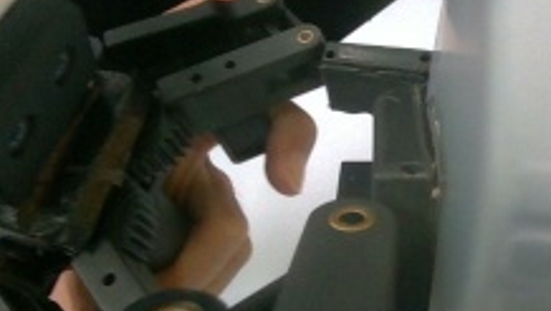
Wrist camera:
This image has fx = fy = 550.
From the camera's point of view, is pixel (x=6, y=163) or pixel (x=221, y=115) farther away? pixel (x=221, y=115)
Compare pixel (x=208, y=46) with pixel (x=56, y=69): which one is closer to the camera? pixel (x=56, y=69)
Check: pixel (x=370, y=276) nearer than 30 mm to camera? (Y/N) N
